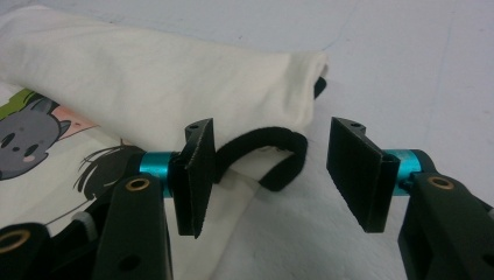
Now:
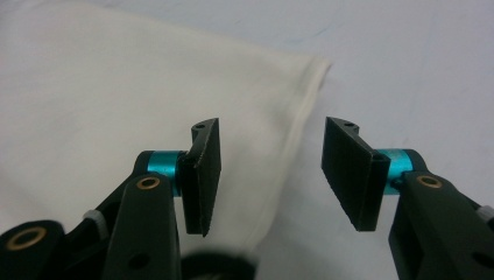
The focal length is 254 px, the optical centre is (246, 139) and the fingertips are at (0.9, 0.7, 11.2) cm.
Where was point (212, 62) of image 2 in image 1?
[211, 70]
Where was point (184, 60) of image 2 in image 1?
[182, 68]
